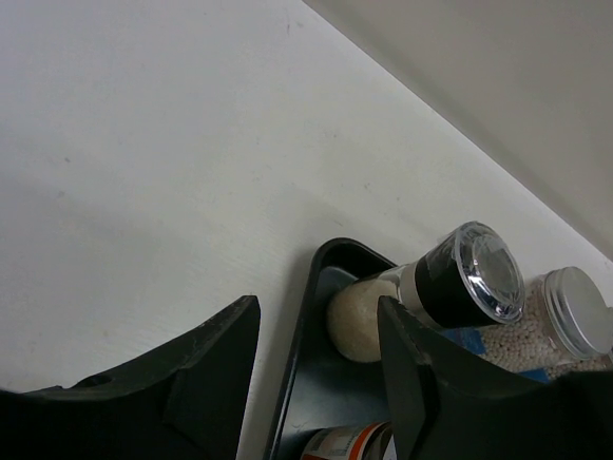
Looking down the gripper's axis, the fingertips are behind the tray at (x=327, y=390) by 33 millimeters.
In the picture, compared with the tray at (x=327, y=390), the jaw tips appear higher.
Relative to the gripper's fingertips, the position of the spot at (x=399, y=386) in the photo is lower.
